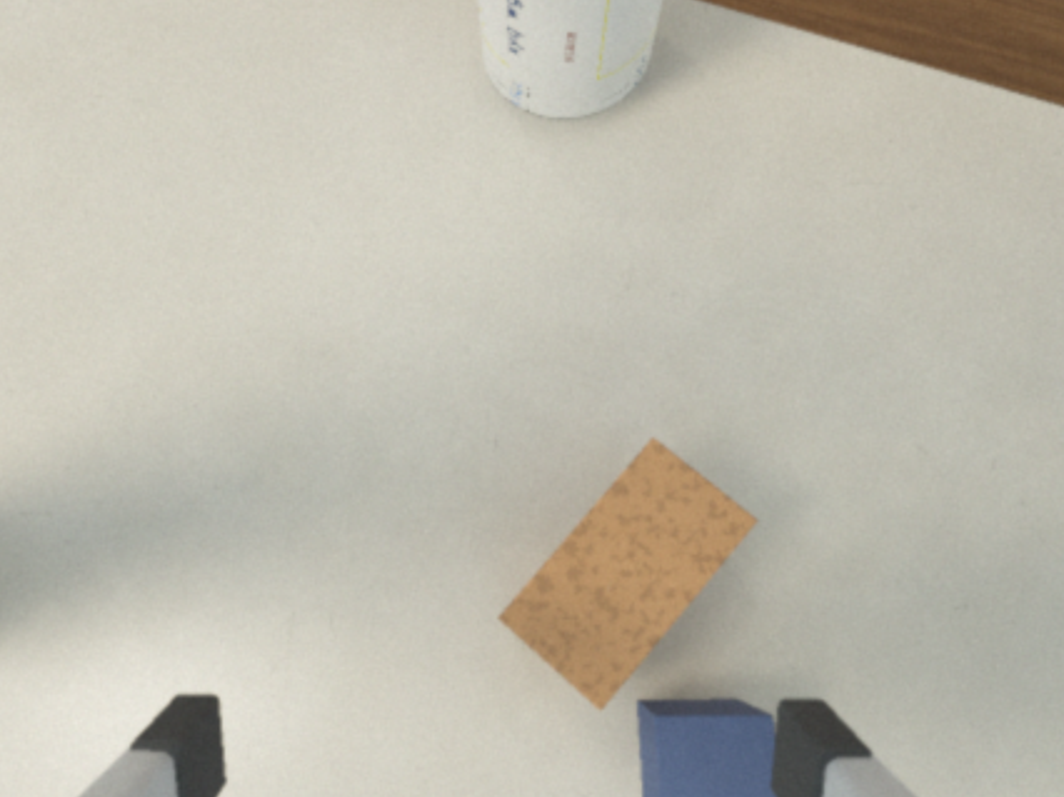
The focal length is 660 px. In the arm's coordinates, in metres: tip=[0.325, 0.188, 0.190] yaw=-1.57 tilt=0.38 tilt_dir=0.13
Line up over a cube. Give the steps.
Cube: pixel (708, 770)
Where the gripper would land: (513, 672)
Gap right in the picture ≈ 0.055 m
Gap up in the picture ≈ -0.022 m
Picture right, in the arm's axes = (cos(yaw), sin(yaw)) = (cos(-1.57), sin(-1.57)) = (0.001, -1.000)
Picture up, in the arm's axes = (-sin(yaw), cos(yaw)) = (1.000, 0.001)
Move = gap right × picture right + gap up × picture up = 0.055 × (0.001, -1.000) + (-0.022) × (1.000, 0.001) = (-0.022, -0.055) m
Goal = tip + move = (0.325, 0.188) + (-0.022, -0.055) = (0.303, 0.133) m
Distance to move = √((-0.022)² + (-0.055)²) = 0.059 m
Lined up before moving (within 0.02 m)? 0.059 ≥ 0.02, so no
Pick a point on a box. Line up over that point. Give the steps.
Box: pixel (628, 573)
Where the gripper would land: (513, 672)
Gap right in the picture ≈ 0.033 m
Gap up in the picture ≈ 0.031 m
Picture right, in the arm's axes = (cos(yaw), sin(yaw)) = (cos(-1.57), sin(-1.57)) = (0.001, -1.000)
Picture up, in the arm's axes = (-sin(yaw), cos(yaw)) = (1.000, 0.001)
Move = gap right × picture right + gap up × picture up = 0.033 × (0.001, -1.000) + 0.031 × (1.000, 0.001) = (0.031, -0.033) m
Goal = tip + move = (0.325, 0.188) + (0.031, -0.033) = (0.356, 0.155) m
Distance to move = √(0.031² + (-0.033)²) = 0.045 m
Lined up before moving (within 0.02 m)? 0.045 ≥ 0.02, so no
